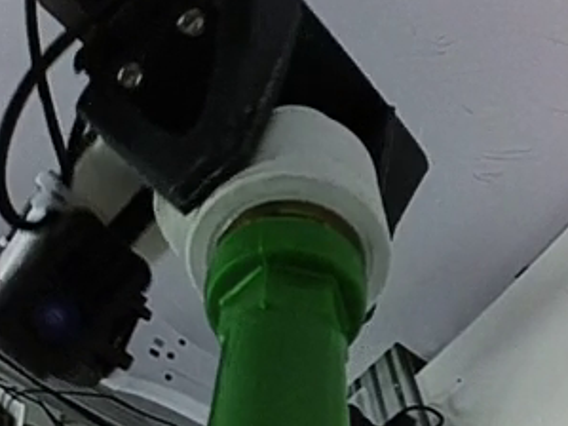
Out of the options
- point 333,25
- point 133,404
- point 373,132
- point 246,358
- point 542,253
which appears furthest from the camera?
point 133,404

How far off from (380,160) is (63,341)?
0.379 ft

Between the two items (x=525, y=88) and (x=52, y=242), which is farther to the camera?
(x=525, y=88)

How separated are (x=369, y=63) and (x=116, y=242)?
47.7 centimetres

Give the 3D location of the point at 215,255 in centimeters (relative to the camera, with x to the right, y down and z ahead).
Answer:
(-1.2, 0.7, 11.2)

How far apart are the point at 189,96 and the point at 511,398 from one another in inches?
22.02

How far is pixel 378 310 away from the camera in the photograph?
2.483ft

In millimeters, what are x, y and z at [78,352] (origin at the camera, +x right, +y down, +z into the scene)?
(-67, 45, 204)

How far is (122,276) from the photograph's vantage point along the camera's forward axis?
0.673ft

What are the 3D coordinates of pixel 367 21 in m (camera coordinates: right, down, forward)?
(0.079, -0.185, 0.612)

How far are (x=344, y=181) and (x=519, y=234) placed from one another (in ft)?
2.137

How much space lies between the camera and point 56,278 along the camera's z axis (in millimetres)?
196

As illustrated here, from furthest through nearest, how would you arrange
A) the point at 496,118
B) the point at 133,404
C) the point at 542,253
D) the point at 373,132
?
the point at 133,404
the point at 542,253
the point at 496,118
the point at 373,132

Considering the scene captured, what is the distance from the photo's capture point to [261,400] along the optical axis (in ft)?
0.255

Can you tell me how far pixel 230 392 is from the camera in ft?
0.267

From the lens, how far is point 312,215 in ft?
0.376

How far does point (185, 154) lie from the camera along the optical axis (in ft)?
0.386

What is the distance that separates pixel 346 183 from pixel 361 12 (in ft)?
1.728

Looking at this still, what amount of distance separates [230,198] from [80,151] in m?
0.111

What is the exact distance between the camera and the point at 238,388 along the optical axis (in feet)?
0.265

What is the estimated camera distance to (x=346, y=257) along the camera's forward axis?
4.43 inches

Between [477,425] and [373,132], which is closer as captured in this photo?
[373,132]

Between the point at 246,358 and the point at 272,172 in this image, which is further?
the point at 272,172
